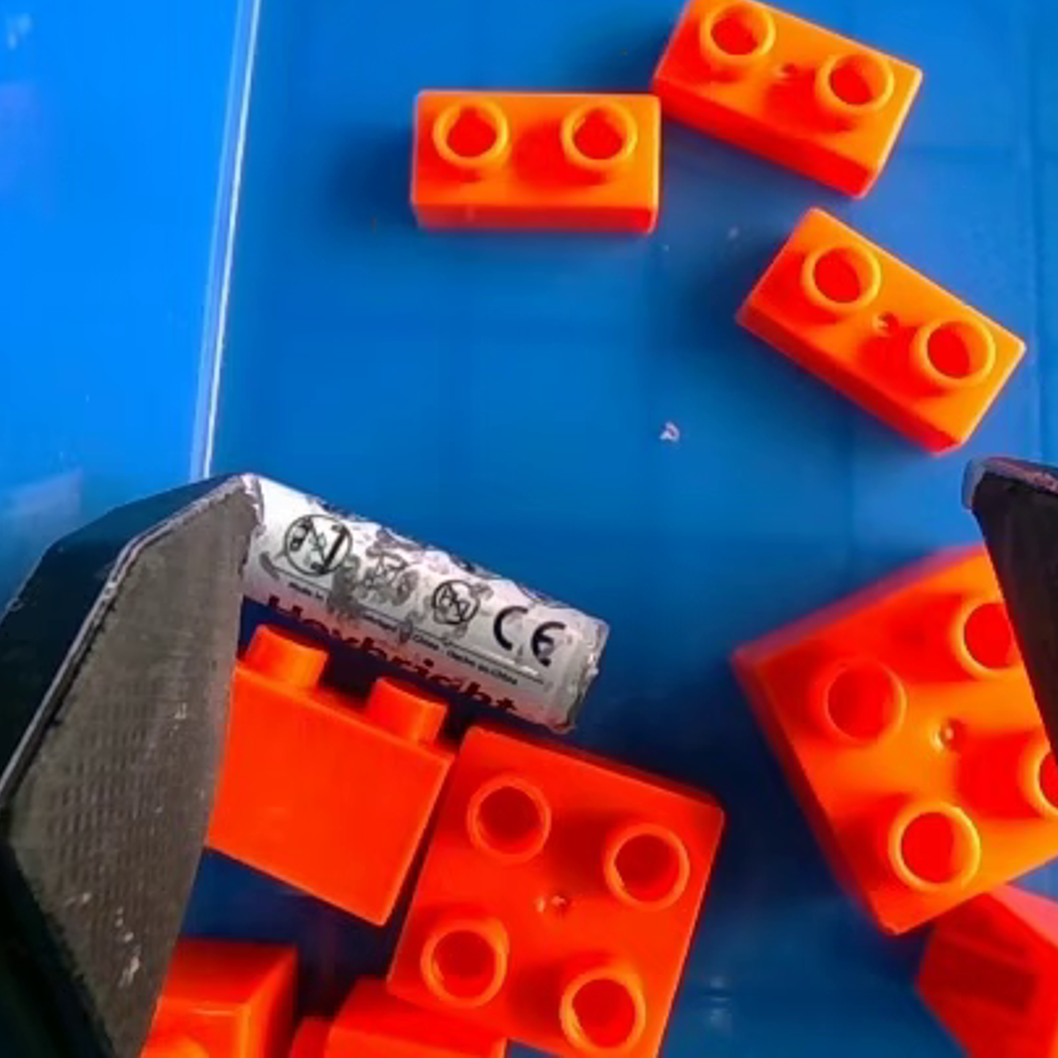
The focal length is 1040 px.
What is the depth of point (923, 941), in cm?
11.3
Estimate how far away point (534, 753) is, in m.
0.11
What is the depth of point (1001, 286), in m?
0.13
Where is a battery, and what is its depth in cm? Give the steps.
Position in the image: (427, 594)
Edge pixels: (394, 659), (440, 551)
Size in pixels = sqrt((440 - 394)**2 + (659 - 551)**2) = 117 px
Physical size ~ 1.3 cm
Distance from the camera = focal length * physical size / size in pixels = 1040 * 1.3 / 117 = 11.6 cm
